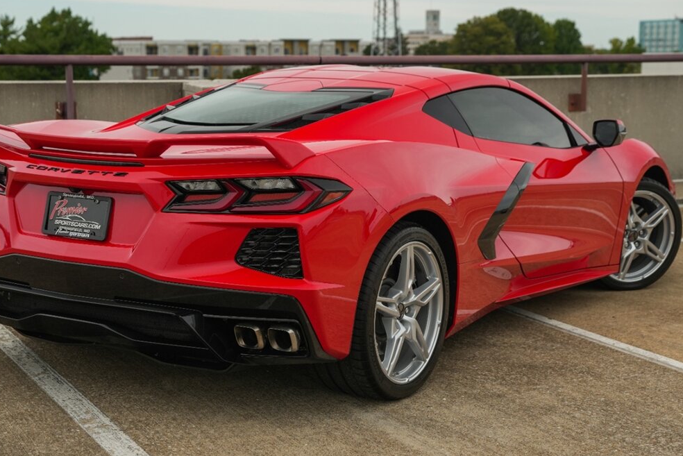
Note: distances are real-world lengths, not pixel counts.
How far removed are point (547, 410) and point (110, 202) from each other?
2007 millimetres

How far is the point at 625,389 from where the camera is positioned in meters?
4.49

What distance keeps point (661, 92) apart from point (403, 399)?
8455mm

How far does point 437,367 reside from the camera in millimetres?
4800

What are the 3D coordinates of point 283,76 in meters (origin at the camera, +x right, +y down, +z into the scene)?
(-0.30, -0.80, 5.20)

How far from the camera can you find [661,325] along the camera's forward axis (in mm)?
5592

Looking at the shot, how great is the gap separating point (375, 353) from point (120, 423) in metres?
1.06

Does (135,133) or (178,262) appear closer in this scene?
(178,262)

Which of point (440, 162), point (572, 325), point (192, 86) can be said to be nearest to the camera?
point (440, 162)

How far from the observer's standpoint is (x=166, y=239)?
12.1 ft

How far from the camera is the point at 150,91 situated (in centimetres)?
950

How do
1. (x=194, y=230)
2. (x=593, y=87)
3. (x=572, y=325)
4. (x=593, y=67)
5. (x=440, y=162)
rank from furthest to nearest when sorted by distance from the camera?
(x=593, y=67) → (x=593, y=87) → (x=572, y=325) → (x=440, y=162) → (x=194, y=230)

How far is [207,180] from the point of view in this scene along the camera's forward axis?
369 cm

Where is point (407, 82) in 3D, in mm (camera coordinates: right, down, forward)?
(320, -711, 4838)

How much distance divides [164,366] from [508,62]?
6939mm

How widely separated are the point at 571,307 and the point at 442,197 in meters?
1.98

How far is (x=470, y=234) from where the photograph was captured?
15.3 feet

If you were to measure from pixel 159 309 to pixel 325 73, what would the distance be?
1990mm

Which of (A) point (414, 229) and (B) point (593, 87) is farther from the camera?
(B) point (593, 87)

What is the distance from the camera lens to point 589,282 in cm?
654

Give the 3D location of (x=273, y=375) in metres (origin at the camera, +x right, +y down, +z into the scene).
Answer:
(-0.32, 0.69, 4.61)

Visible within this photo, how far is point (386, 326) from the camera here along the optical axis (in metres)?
4.24
